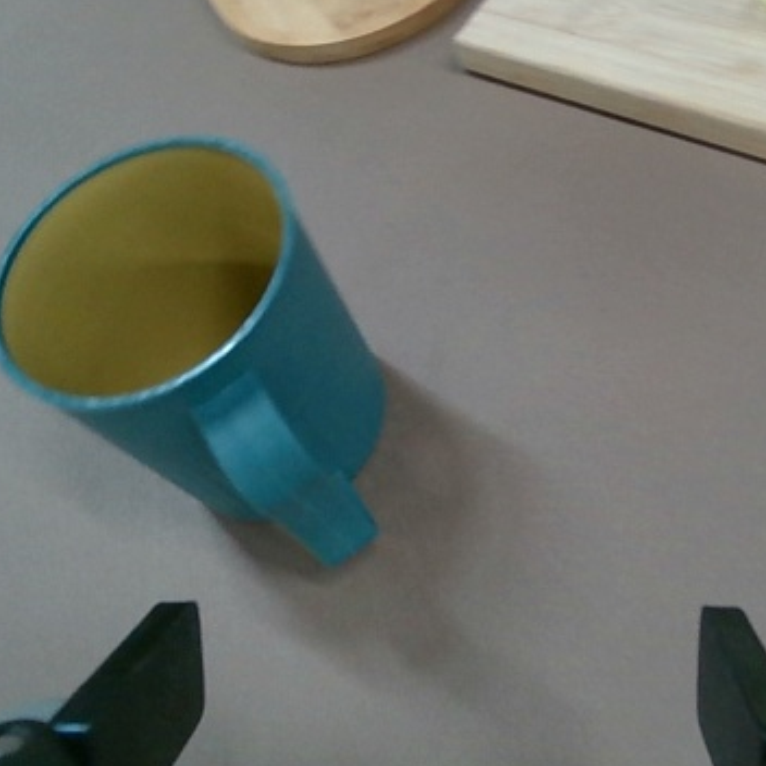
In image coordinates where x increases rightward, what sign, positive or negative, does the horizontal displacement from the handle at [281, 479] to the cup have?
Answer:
Negative
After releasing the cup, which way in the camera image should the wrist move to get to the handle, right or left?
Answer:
Right
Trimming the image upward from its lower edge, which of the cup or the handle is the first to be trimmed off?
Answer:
The handle
